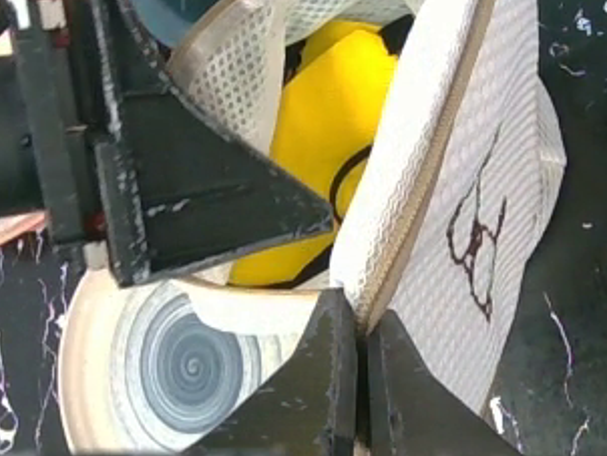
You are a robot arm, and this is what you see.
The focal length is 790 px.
Which has the larger distance to the camera, the spot at <167, 169> or the spot at <467, 330>? The spot at <167, 169>
Compute the depth of the spot at <274, 87> in camera coordinates. Answer in centimetres. 35.0 cm
what depth is the spot at <382, 372> at
Answer in centimetres. 10.2 cm
I wonder if the spot at <352, 67> is further away from the camera than the spot at <143, 432>. No
Need depth of the spot at <382, 43> from the camera. Answer in centimetres. 36.2 cm
Estimate the true distance between the spot at <143, 432> and the spot at <467, 330>. Answer in centimetres. 33.6 cm
